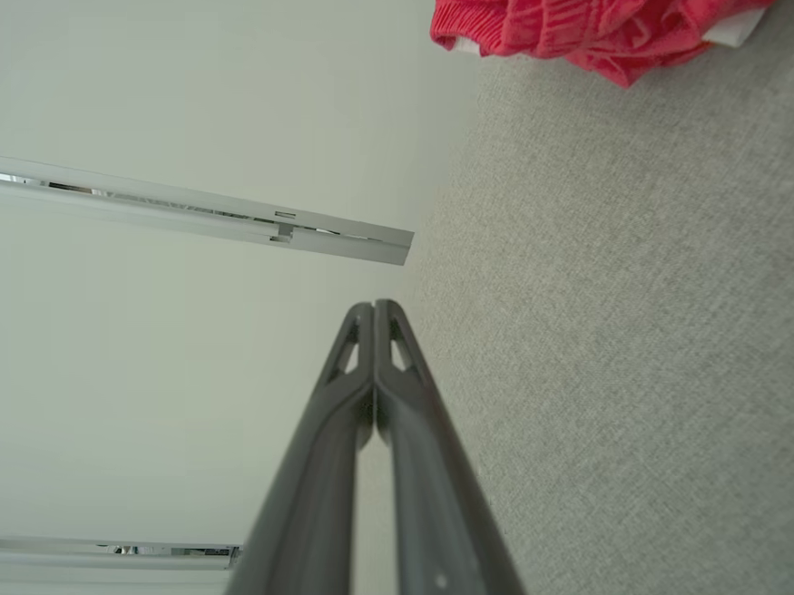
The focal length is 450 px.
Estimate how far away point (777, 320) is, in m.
0.122
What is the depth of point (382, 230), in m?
0.814
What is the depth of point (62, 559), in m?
1.246
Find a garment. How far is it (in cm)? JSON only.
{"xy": [595, 8], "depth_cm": 12.6}
